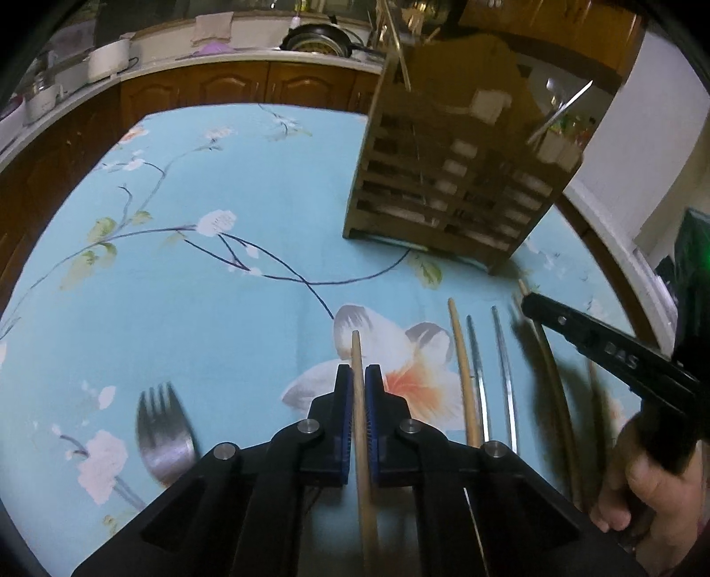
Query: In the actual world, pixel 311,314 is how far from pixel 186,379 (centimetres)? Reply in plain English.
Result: The real-world distance between pixel 311,314 and pixel 186,379 is approximately 7.7 cm.
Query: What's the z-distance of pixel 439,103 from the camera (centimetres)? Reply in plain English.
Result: The range from the camera to pixel 439,103 is 11.2 cm.
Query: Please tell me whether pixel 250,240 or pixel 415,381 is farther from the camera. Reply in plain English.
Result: Between pixel 250,240 and pixel 415,381, the more distant from the lens is pixel 250,240.
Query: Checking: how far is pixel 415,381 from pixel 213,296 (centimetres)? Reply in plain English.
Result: In the real scene, pixel 415,381 and pixel 213,296 are separated by 12.3 cm, point to point.
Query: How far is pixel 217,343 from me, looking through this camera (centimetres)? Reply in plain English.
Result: The picture puts pixel 217,343 at a depth of 12.8 cm.
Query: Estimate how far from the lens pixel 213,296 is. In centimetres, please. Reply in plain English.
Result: The distance from the camera to pixel 213,296 is 14.2 cm.
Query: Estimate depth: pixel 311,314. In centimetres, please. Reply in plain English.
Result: Seen from the camera, pixel 311,314 lies at a depth of 15.3 cm.
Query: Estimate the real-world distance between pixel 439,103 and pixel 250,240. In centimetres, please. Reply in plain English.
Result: Taking depth into account, pixel 439,103 and pixel 250,240 are 14.5 cm apart.
